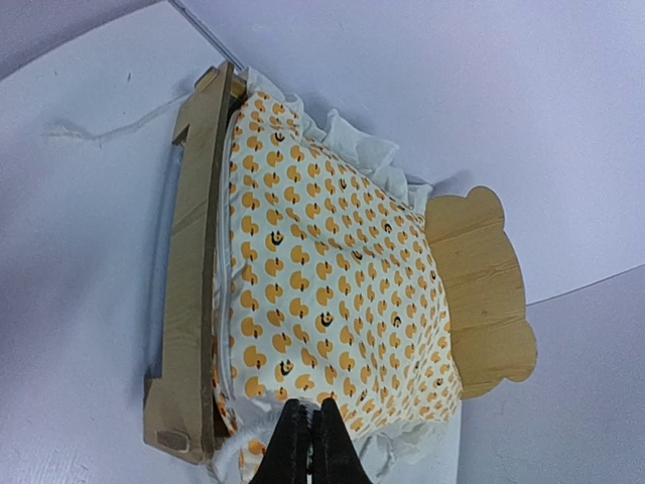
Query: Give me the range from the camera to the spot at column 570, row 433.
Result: 22.7 in
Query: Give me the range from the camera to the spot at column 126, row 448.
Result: 9.0 in
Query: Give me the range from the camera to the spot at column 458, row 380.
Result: 17.8 in
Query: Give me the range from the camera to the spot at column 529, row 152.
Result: 22.4 in
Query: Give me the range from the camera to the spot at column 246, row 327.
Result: 9.2 in
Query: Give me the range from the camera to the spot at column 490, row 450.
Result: 27.1 in
